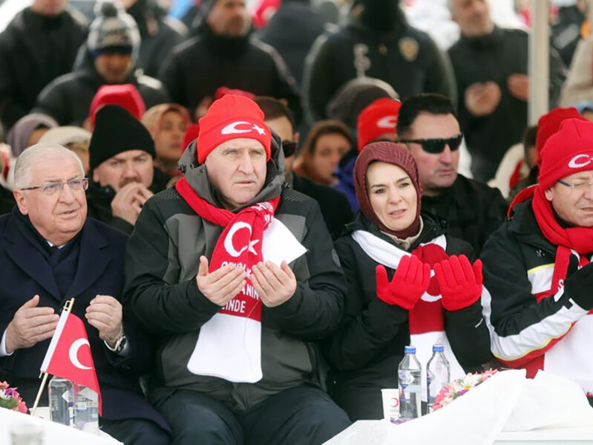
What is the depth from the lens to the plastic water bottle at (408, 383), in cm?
902.3
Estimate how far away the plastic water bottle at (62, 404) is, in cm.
932.0
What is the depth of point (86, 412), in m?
9.102
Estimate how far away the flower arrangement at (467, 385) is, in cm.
871.9
